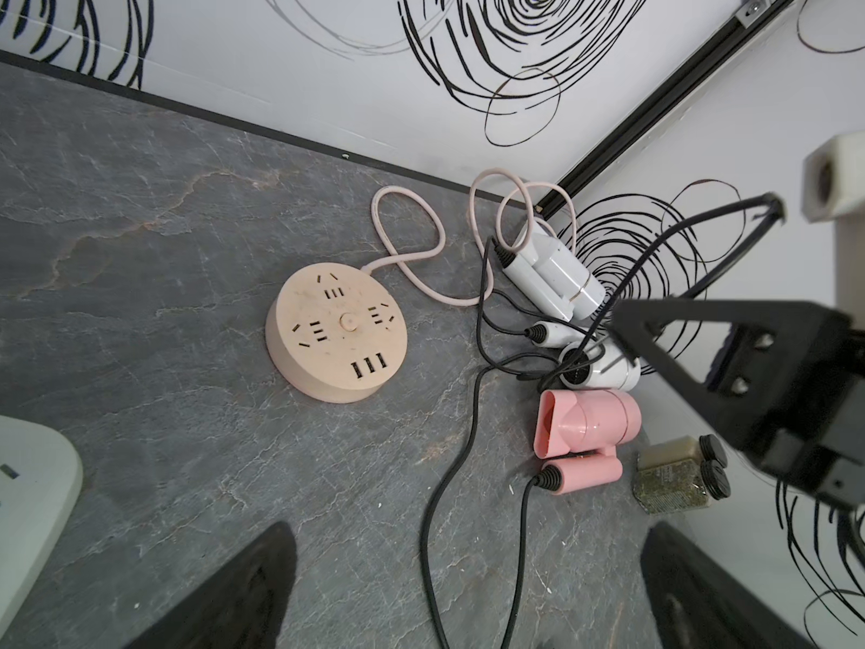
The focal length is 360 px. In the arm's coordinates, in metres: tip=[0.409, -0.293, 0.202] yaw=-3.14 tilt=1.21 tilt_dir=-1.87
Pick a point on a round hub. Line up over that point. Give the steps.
Round hub: at (335, 331)
Going straight down, the gripper lands at: (269, 580)
Gap right in the image ≈ -0.006 m (measured parallel to the ground, though from here the point appears right of the landing spot)
Gap up in the image ≈ 0.152 m
Image right, in the arm's axes = (cos(yaw), sin(yaw)) = (cos(-3.14), sin(-3.14)) = (-1.000, -0.002)
Image up, in the arm's axes = (-sin(yaw), cos(yaw)) = (0.002, -1.000)
Move = gap right · image right + gap up · image up = -0.006 · (-1.000, -0.002) + 0.152 · (0.002, -1.000) = (0.006, -0.152) m
Target = tip + move = (0.409, -0.293) + (0.006, -0.152) = (0.415, -0.445) m
Distance to move = √(0.006² + (-0.152)²) = 0.152 m
Lined up already (within 0.02 m)? 0.152 ≥ 0.02, so no
